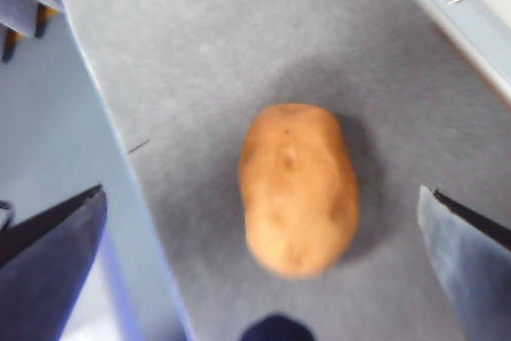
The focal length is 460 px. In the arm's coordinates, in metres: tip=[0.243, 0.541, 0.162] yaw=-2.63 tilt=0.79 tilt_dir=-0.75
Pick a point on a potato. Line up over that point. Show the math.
Potato: pixel (296, 172)
Going straight down, the gripper lands at: (326, 232)
Gap right in the picture ≈ -0.011 m
Gap up in the picture ≈ 0.027 m
Picture right, in the arm's axes = (cos(yaw), sin(yaw)) = (cos(-2.63), sin(-2.63)) = (-0.872, -0.490)
Picture up, in the arm's axes = (-sin(yaw), cos(yaw)) = (0.490, -0.872)
Move = gap right · picture right + gap up · picture up = -0.011 · (-0.872, -0.490) + 0.027 · (0.490, -0.872) = (0.023, -0.018) m
New position = tip + move = (0.243, 0.541) + (0.023, -0.018) = (0.266, 0.523) m
Length of the move = √(0.023² + (-0.018)²) = 0.029 m
Lined up already (within 0.02 m)? 0.029 ≥ 0.02, so no
